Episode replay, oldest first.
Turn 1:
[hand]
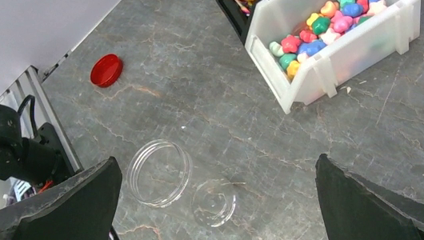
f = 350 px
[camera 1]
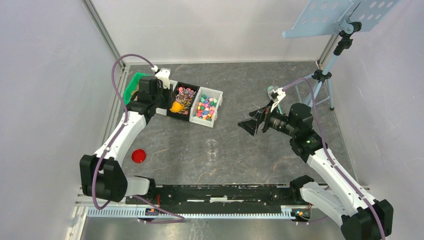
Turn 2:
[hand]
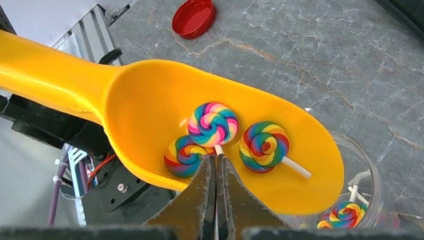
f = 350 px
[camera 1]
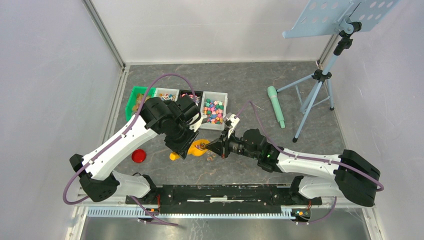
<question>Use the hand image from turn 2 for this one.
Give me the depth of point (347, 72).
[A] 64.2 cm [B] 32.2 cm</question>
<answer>[B]</answer>
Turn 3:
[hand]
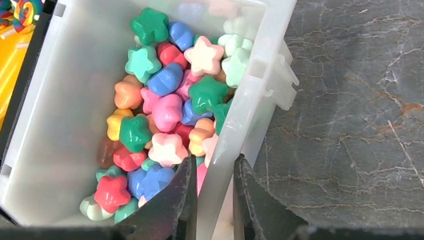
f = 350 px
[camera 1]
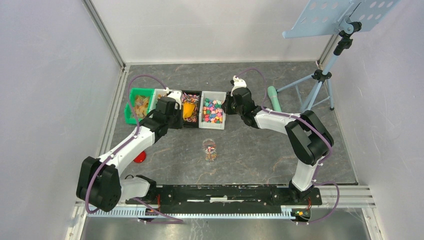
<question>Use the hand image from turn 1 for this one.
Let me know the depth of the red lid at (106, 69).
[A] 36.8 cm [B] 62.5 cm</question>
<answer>[B]</answer>
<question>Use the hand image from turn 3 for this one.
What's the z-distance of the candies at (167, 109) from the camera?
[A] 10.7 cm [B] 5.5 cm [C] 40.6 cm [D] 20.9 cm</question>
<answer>[D]</answer>
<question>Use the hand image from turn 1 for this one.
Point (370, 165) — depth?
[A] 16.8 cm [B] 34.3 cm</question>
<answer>[B]</answer>
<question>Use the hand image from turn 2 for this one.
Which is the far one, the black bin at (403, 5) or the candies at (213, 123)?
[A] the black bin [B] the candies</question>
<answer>[A]</answer>
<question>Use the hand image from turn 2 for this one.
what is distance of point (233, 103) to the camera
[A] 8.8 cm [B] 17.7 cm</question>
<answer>[B]</answer>
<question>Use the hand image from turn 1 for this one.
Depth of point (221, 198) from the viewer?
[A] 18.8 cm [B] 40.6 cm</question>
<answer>[B]</answer>
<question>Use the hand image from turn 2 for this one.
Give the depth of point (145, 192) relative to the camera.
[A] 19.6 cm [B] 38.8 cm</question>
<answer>[B]</answer>
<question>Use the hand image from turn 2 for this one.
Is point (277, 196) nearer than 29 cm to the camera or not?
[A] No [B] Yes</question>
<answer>[B]</answer>
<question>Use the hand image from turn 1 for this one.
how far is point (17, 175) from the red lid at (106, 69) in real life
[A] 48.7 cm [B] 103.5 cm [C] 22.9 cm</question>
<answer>[C]</answer>
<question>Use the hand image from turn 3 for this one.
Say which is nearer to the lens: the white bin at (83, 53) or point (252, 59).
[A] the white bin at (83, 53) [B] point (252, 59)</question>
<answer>[B]</answer>
